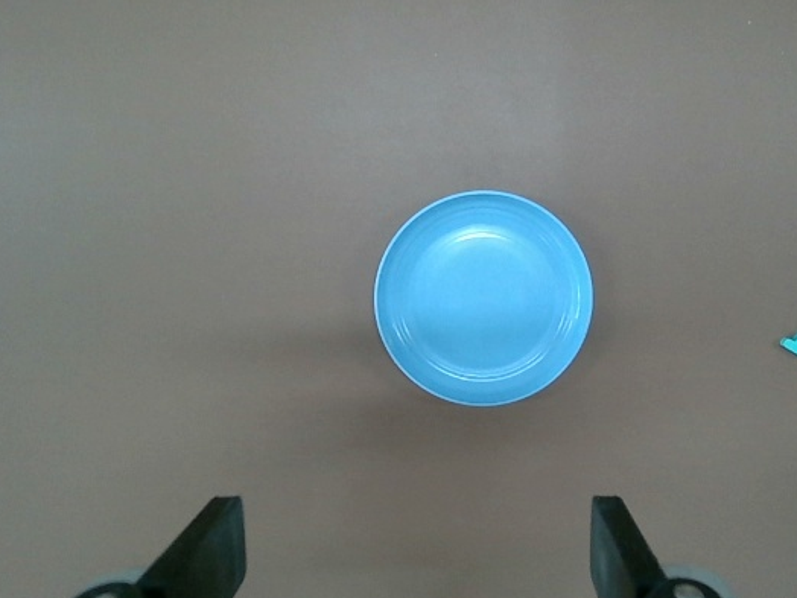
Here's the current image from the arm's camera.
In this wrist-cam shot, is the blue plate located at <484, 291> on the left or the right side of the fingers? right
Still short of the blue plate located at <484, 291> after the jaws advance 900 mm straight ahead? no
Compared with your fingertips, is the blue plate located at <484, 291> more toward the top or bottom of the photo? top
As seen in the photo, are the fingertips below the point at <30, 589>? no
